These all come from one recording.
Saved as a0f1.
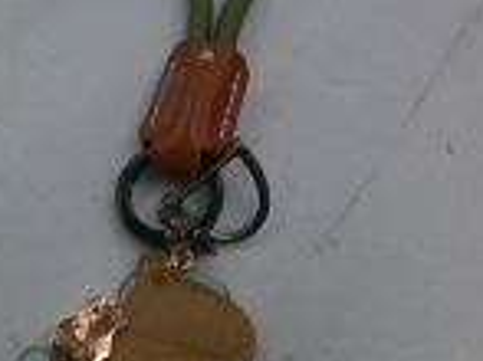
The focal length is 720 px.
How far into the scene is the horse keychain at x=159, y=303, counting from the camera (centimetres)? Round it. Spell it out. seventeen centimetres
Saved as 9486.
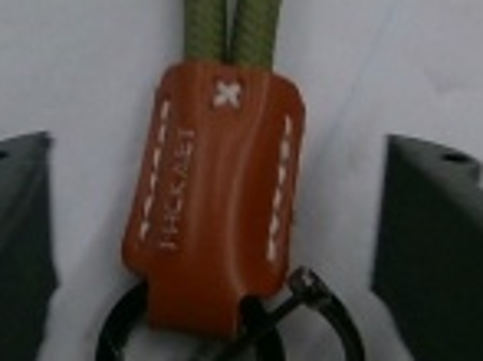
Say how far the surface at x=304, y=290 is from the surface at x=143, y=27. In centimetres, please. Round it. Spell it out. five centimetres
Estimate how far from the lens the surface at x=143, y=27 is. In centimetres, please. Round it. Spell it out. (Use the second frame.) twelve centimetres
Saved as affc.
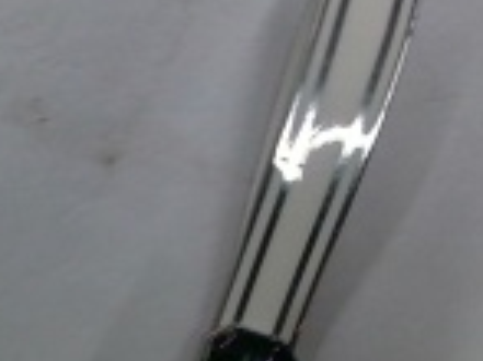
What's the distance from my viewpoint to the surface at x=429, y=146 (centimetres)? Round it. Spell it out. fifteen centimetres
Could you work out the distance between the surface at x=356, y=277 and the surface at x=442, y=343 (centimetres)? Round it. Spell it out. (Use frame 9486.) three centimetres
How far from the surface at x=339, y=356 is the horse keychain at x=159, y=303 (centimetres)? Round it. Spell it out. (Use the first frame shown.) five centimetres
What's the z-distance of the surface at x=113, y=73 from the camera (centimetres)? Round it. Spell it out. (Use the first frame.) twenty centimetres
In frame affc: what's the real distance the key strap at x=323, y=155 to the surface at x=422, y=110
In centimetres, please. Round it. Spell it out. three centimetres
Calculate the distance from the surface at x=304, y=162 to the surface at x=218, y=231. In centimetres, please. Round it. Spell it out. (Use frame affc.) two centimetres
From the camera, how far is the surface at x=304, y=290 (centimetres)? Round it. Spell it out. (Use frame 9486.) eleven centimetres
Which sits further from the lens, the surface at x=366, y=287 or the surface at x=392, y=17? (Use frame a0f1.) the surface at x=392, y=17
